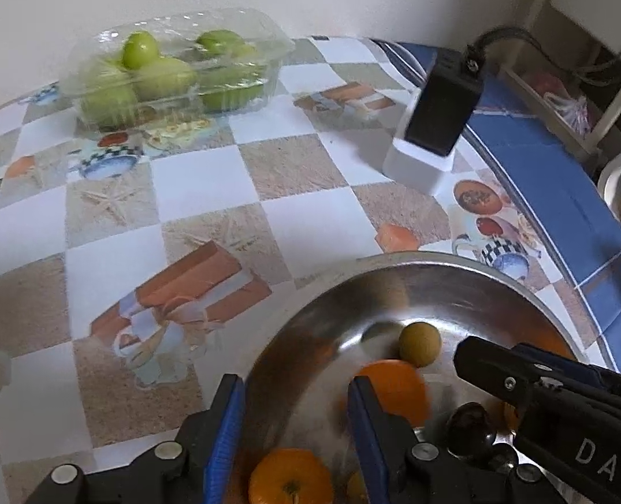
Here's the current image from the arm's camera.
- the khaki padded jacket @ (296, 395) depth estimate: Khaki padded jacket not visible.
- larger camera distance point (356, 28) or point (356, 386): Point (356, 28).
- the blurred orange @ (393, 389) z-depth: 15 cm.
